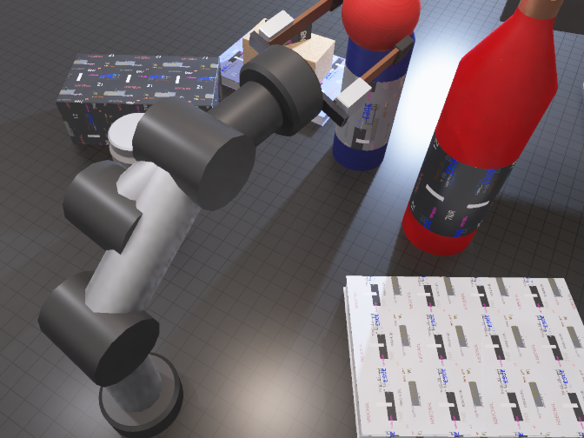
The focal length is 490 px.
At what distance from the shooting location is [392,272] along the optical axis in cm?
58.8

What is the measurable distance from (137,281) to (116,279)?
1.4 cm

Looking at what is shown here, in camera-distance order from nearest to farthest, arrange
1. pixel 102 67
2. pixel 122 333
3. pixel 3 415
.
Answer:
pixel 122 333
pixel 3 415
pixel 102 67

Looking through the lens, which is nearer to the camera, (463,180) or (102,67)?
(463,180)

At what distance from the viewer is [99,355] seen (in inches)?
12.35

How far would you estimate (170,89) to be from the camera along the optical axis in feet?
2.169

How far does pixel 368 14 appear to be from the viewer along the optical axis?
0.428 m

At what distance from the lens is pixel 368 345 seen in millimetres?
501

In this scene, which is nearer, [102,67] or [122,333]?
[122,333]

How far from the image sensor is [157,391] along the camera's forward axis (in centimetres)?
44.4

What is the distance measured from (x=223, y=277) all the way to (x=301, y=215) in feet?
0.444

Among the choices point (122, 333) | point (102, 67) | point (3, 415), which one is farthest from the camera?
point (102, 67)

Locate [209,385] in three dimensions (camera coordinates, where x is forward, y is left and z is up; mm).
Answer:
(495, 85, -170)

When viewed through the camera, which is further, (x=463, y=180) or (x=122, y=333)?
(x=463, y=180)

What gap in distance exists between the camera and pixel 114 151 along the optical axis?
53.9 cm

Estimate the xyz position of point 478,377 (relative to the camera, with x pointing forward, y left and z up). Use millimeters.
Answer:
(486, -184, -157)

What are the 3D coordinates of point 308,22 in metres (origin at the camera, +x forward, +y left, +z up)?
(0.449, -0.015, 0.181)

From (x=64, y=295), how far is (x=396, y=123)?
1.851 feet

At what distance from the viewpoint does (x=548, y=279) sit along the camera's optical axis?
1.837 ft

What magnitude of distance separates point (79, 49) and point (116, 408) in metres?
0.652

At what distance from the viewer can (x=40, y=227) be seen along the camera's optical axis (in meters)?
0.607

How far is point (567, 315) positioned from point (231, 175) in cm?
41.7

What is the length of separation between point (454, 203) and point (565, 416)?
228 mm
